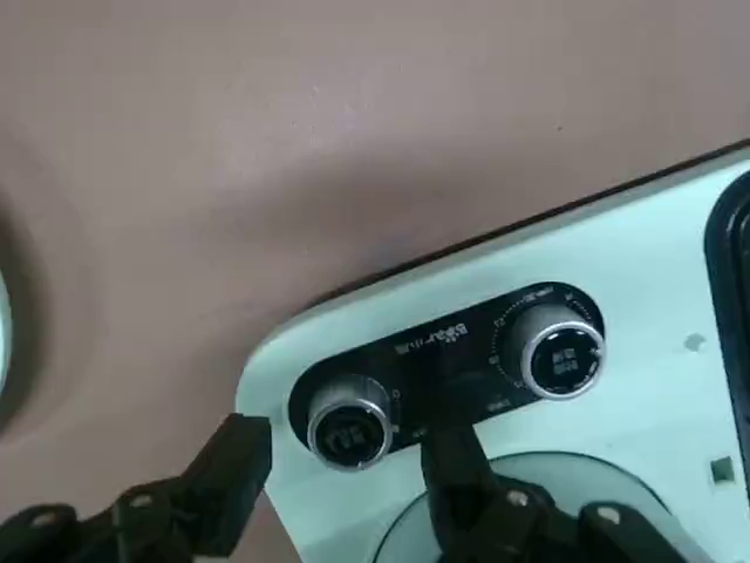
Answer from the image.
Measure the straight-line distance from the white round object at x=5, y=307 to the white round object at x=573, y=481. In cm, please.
26.5 cm.
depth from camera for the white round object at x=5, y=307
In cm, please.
20.8 cm.
